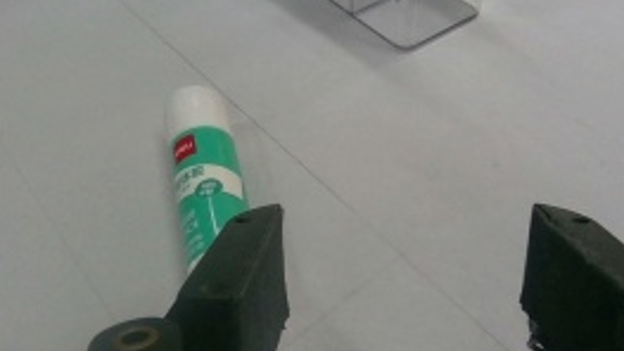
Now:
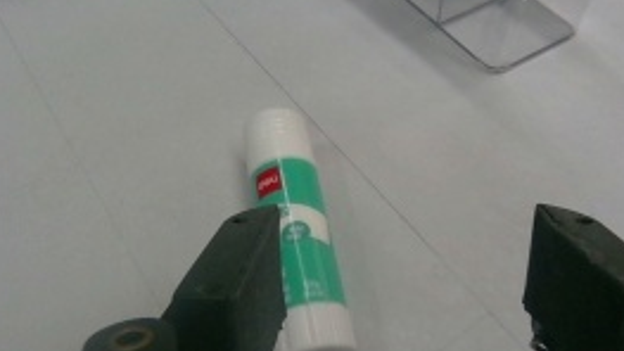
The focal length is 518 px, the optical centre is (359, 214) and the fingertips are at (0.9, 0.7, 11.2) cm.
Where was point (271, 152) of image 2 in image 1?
[188, 124]
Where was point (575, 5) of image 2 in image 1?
out of view
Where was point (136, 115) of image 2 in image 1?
[64, 109]
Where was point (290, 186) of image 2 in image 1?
[205, 151]
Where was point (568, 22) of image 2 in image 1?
[471, 5]
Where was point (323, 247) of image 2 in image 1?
[237, 202]
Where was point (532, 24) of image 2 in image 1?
[438, 9]
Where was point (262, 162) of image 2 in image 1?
[178, 132]
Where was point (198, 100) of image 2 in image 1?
[124, 93]
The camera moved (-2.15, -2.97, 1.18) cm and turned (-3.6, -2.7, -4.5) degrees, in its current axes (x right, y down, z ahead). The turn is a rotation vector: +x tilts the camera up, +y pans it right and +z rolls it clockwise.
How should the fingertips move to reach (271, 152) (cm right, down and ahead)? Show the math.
Same point in image 1: (188, 124)
Lens distortion: small
Corrected for the turn = (188, 124) rotated by (3.6, 2.7, 4.5) degrees = (221, 79)
Shift in y = 79 - 152 = -73 px
Pixels from centre = 79 - 214 = -135 px
Depth = (focal length · move down - pixels from centre · move ahead) / shift = (518 · (-2.97) - (-135) · 1.18) / (-73) = (-1538.46 - (-159.3)) / (-73) = -1379.16 / (-73) = 18.9 cm
Right of the camera = (x - centre x) · depth / focal length = (271 - 359) · 18.9 / 518 = -3.2 cm
Down from the camera = (y - centre y) · depth / focal length = (152 - 214) · 18.9 / 518 = -2.3 cm
Offset = (right, down, depth) - fingertips = (-3.2, -2.3, 18.9) - (0.9, 0.7, 11.2) = (-4.1, -3.0, 7.7) cm
Would the fingertips close on that exact spot? no
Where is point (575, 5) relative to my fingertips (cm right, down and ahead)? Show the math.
Same point in image 1: out of view, so can't triangulate
Estimated depth ≈ 24.0 cm
Right of the camera = (x - centre x) · depth / focal length = (575 - 359) · 24.0 / 518 = 10.0 cm
Down from the camera = (y - centre y) · depth / focal length = (5 - 214) · 24.0 / 518 = -9.7 cm
Offset = (right, down, depth) - fingertips = (10.0, -9.7, 24.0) - (0.9, 0.7, 11.2) = (9.1, -10.4, 12.8) cm
Would the fingertips close on that exact spot? no
